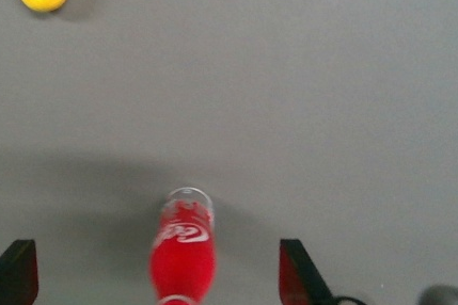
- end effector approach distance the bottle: 10.9 cm
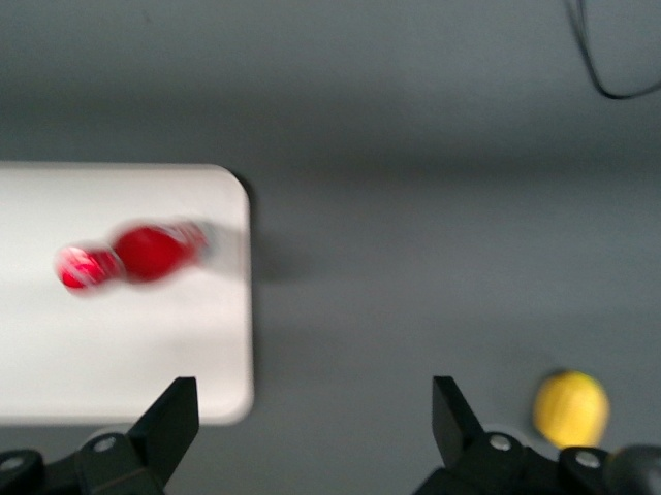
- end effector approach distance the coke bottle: 13.0 cm
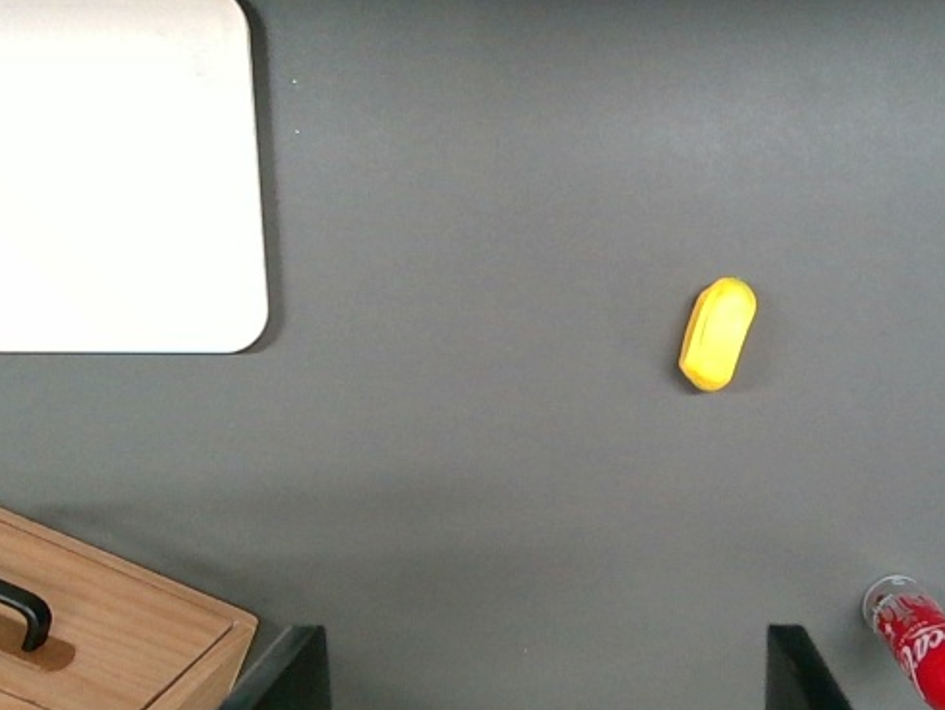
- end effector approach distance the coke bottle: 31.1 cm
